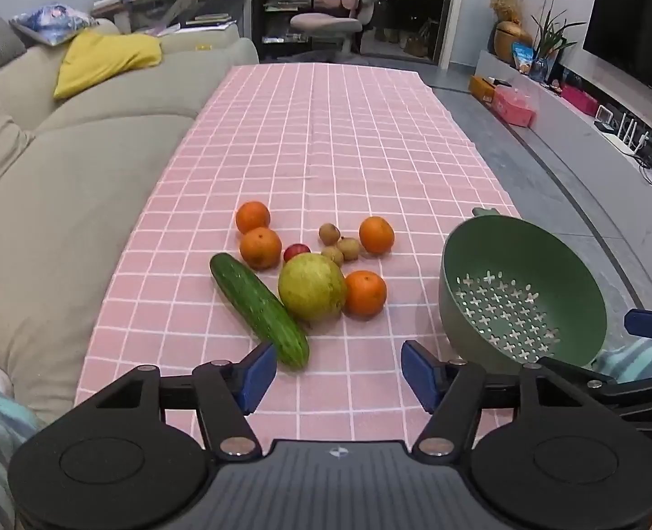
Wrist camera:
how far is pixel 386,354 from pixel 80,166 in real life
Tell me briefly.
Measured in 3D, the distance from pixel 80,166 to pixel 386,354 is 0.669 meters.
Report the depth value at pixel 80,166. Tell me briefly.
The distance from the camera to pixel 80,166 is 0.535 meters.
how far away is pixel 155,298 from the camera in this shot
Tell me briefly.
The z-distance from the camera to pixel 155,298 is 0.352 meters.
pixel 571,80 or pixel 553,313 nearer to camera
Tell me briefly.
Out of pixel 571,80 and pixel 553,313, closest to the camera is pixel 553,313.
